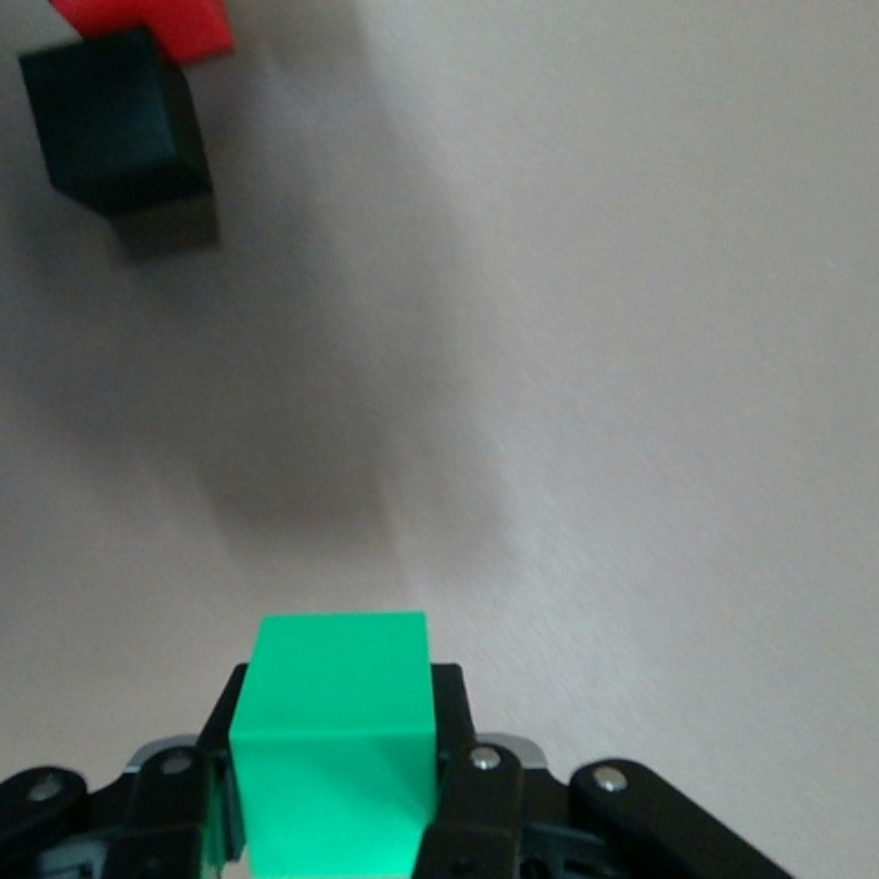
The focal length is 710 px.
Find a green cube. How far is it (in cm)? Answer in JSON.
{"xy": [336, 733], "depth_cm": 11.7}
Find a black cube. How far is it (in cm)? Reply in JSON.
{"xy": [121, 134], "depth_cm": 17.5}
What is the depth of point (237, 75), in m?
0.210
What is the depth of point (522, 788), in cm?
11.0
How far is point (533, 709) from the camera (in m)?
0.223
